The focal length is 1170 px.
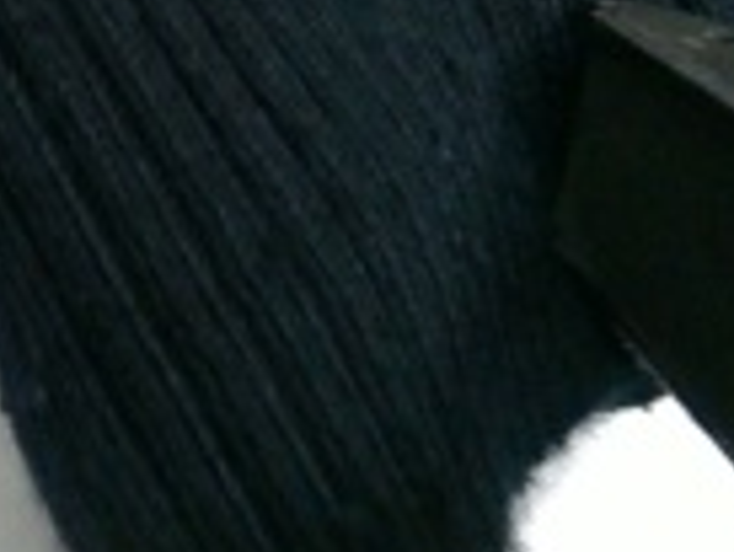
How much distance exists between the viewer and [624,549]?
146 mm

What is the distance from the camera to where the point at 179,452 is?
9.5 centimetres

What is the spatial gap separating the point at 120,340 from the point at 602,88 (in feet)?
0.159

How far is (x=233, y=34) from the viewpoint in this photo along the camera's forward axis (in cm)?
10.1

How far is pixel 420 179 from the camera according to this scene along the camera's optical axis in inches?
4.22

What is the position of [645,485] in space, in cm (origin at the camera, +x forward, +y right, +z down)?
(14.8, 3.0, 2.3)

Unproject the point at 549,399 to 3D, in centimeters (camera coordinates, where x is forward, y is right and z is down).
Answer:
(11.2, 1.5, 1.1)

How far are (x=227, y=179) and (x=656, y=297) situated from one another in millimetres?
37

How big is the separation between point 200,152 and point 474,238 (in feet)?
0.087

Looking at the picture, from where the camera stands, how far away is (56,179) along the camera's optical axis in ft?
0.304

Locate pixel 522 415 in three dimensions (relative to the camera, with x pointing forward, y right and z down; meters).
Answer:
(0.111, 0.013, 0.012)

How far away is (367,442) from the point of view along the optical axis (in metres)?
0.100

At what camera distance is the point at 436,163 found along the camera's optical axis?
0.356 feet

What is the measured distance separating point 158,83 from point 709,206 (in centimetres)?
4.4

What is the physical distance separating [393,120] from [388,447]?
29 millimetres

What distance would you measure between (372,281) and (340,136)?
0.013 meters

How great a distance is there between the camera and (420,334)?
4.11 inches

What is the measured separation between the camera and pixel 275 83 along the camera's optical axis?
0.102m
